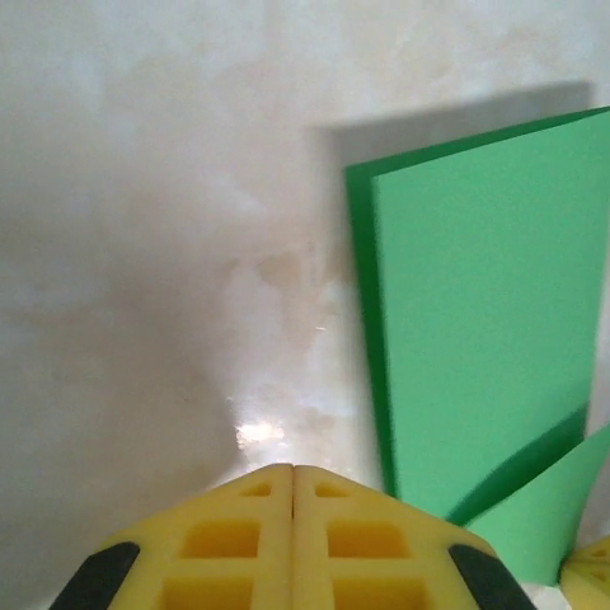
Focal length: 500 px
What is the forward (approach-axis) distance from the jaw tips to the green paper at pixel column 533, row 526, in cm?

The green paper at pixel column 533, row 526 is 5.3 cm ahead.

Find the left/right offset of the green paper at pixel column 533, row 526 relative to the tips of the gripper. In cm, please.

Roughly 8.4 cm right for the green paper at pixel column 533, row 526.

how far is the green paper at pixel column 533, row 526 off the gripper line vertically in the hand cam
In cm, please.

That's 7.2 cm down, gripper frame.

